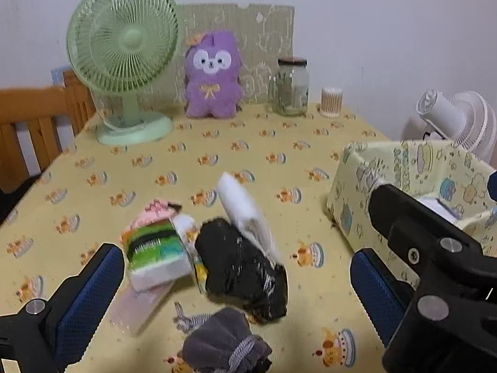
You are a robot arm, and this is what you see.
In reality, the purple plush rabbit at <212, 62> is 12.7 cm wide.
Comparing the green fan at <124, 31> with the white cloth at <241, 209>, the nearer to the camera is the white cloth.
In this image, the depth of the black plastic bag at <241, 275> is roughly 21.3 cm.
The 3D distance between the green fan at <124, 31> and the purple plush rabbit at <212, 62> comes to 27.1 cm.
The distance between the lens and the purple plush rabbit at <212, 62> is 65.7 cm.
